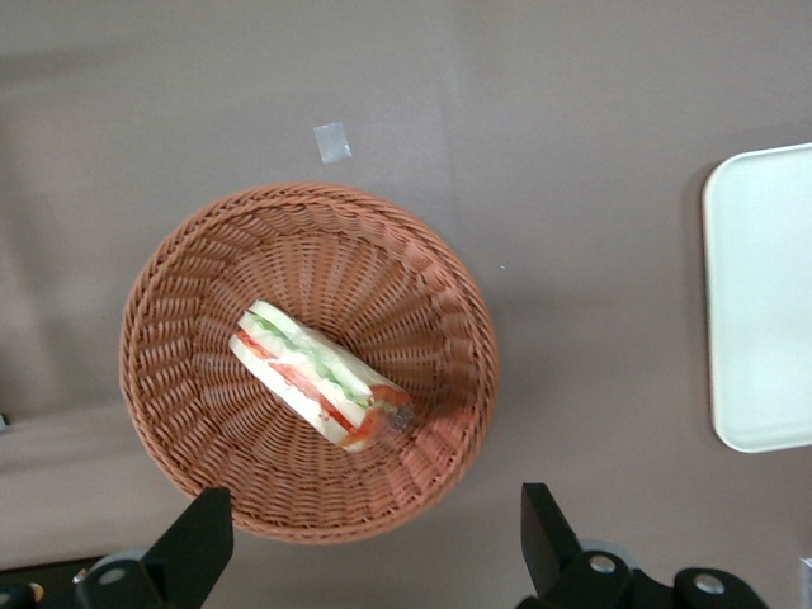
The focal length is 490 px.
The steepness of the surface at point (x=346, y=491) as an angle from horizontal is 60 deg.
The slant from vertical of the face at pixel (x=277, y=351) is 46 deg.
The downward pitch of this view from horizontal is 81 deg.
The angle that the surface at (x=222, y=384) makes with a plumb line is 82 deg.
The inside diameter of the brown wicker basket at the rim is 27.6 cm.
